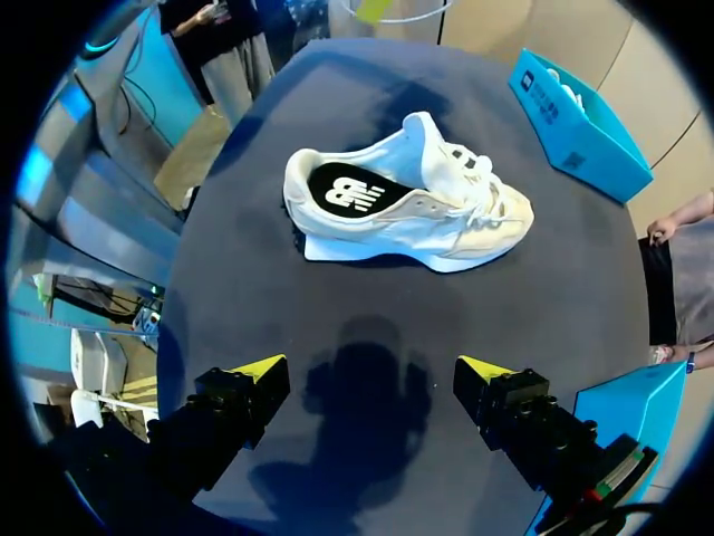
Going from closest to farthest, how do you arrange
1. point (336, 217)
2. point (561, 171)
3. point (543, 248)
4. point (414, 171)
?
point (336, 217) → point (414, 171) → point (543, 248) → point (561, 171)

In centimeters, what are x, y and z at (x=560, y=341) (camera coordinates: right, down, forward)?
(26.2, 9.3, 24.0)

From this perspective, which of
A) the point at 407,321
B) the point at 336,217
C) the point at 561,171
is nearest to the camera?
the point at 336,217

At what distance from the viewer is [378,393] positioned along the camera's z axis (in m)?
0.232

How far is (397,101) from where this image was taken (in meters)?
0.364

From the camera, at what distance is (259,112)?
1.196ft

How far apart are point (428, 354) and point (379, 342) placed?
0.185 ft

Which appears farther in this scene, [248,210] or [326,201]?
[248,210]

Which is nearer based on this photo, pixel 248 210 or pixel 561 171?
pixel 248 210

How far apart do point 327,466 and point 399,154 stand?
35.2 centimetres

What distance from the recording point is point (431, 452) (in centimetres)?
20.9

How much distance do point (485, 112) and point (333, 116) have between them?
31.5 centimetres

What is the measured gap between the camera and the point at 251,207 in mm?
296

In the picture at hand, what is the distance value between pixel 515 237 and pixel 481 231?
0.173 ft

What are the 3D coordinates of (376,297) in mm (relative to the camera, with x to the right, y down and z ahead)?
(4, 25, 261)

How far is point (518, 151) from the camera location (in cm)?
33.2

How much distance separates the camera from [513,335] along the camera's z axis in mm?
246

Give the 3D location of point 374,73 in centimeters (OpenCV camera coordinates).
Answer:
(0.4, -47.6, 40.3)

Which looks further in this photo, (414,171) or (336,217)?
(414,171)

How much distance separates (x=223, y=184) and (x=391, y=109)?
1.058 ft

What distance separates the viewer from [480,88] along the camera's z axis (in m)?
0.396

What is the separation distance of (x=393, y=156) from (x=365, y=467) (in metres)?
0.342

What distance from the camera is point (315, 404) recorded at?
227 mm
